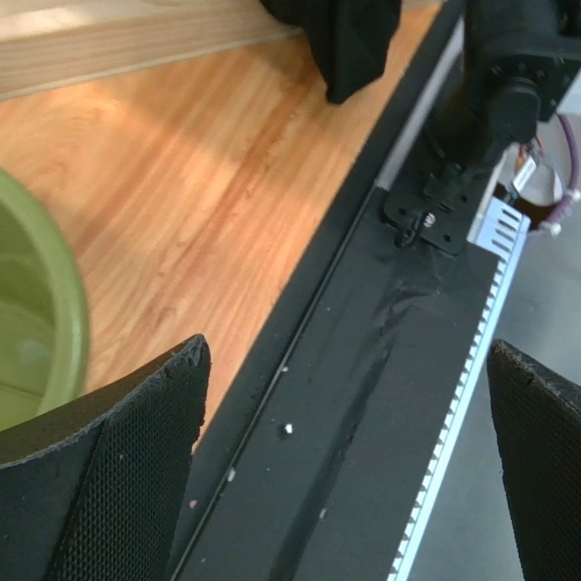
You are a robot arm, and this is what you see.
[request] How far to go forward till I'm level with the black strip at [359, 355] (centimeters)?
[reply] 12.3
